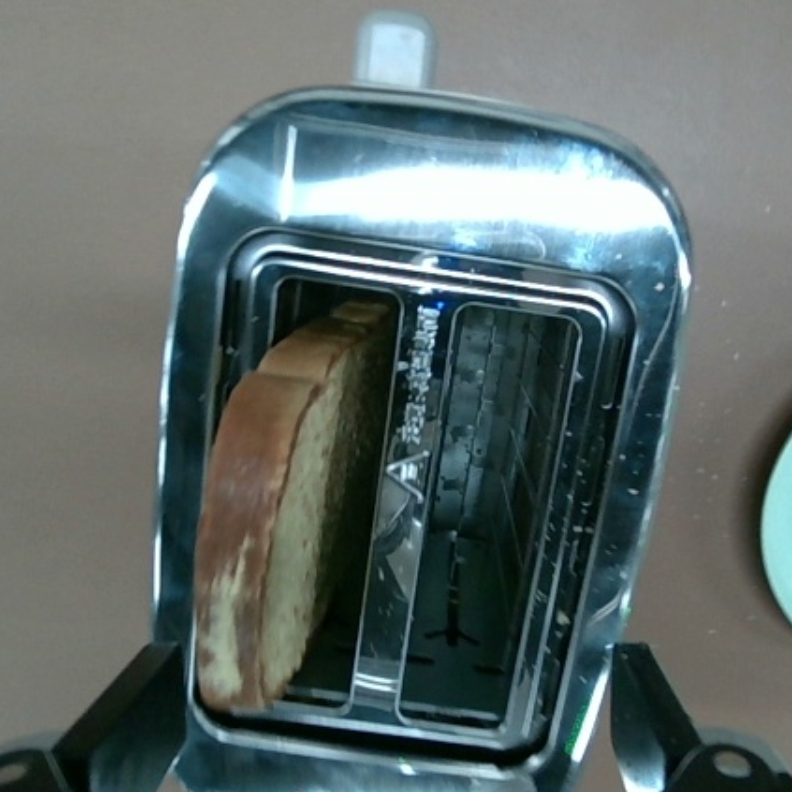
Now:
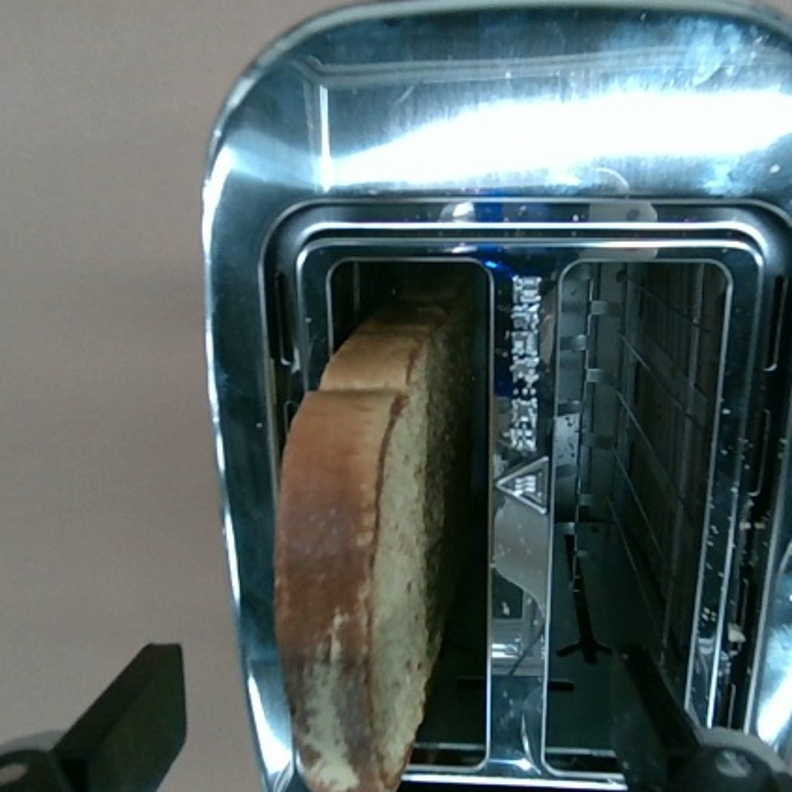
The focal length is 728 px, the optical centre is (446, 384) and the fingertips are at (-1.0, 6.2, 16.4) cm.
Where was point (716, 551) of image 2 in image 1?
[552, 545]
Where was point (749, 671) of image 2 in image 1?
[569, 648]
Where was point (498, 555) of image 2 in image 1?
[380, 527]
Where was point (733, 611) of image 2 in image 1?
[563, 599]
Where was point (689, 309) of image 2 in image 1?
[560, 358]
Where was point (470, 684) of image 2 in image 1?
[345, 650]
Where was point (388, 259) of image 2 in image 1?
[325, 281]
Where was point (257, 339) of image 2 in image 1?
[211, 329]
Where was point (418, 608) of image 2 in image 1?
[310, 567]
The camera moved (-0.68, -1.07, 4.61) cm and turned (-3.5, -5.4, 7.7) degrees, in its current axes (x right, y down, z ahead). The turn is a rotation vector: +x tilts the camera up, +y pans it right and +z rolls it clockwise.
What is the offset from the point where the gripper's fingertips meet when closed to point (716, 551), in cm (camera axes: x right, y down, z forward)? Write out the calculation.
Same point in image 1: (552, 545)
Lens distortion: small
Without the rotation = (552, 545) rotated by (3.5, 5.4, -7.7) degrees = (639, 481)
Parallax in x = 639 - 716 = -77 px
Pixels from centre = 639 - 446 = 193 px
Depth = (focal length × move right - pixels from centre × move ahead) / parallax = (728 × (-0.68) - 193 × 4.61) / (-77) = (-495.04 - 889.73) / (-77) = -1384.77 / (-77) = 18.0 cm
Right of the camera = (x - centre x) × depth / focal length = (716 - 446) × 18.0 / 728 = 6.7 cm
Down from the camera = (y - centre y) × depth / focal length = (551 - 384) × 18.0 / 728 = 4.1 cm
From the fingertips = (right, down, depth) - fingertips = (6.7, 4.1, 18.0) - (-1.0, 6.2, 16.4) = (7.7, -2.1, 1.6) cm
If I closed now, would that point be between the fingertips? no
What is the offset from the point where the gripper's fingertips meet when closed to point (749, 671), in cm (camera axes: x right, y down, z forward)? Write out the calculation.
Same point in image 1: (569, 648)
Lens distortion: small
Without the rotation = (569, 648) rotated by (3.5, 5.4, -7.7) degrees = (669, 581)
Parallax in y = 581 - 671 = -90 px
Pixels from centre = 581 - 384 = 197 px
Depth = (focal length × move down - pixels from centre × move ahead) / parallax = (728 × (-1.07) - 197 × 4.61) / (-90) = (-778.96 - 908.17) / (-90) = -1687.13 / (-90) = 18.7 cm
Right of the camera = (x - centre x) × depth / focal length = (749 - 446) × 18.7 / 728 = 7.8 cm
Down from the camera = (y - centre y) × depth / focal length = (671 - 384) × 18.7 / 728 = 7.4 cm
From the fingertips = (right, down, depth) - fingertips = (7.8, 7.4, 18.7) - (-1.0, 6.2, 16.4) = (8.8, 1.2, 2.3) cm
If I closed now, would that point be between the fingertips? no
